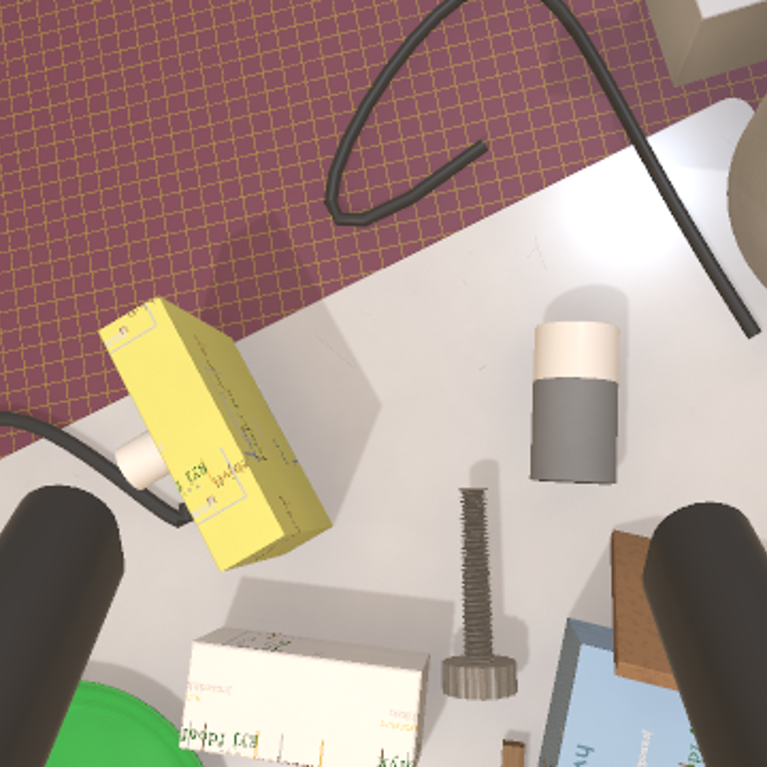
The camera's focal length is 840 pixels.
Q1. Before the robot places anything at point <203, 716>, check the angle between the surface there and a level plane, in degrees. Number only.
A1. 0

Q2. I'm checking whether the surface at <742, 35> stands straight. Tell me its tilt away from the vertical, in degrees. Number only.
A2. 0

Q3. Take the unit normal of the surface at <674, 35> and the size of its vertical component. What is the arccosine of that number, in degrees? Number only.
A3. 90

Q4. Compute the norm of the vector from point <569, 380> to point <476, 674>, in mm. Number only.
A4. 115

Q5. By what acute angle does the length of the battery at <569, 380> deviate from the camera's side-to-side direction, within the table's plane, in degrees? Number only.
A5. 87

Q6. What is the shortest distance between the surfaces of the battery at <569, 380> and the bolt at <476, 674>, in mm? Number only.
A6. 17

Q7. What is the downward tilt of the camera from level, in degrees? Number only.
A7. 79

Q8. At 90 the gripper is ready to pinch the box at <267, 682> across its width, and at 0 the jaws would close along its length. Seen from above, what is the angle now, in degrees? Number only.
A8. 4

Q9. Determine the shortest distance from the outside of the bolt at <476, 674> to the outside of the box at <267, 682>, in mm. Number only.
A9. 6

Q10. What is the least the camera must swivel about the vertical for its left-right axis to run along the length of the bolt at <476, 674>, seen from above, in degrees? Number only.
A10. 89

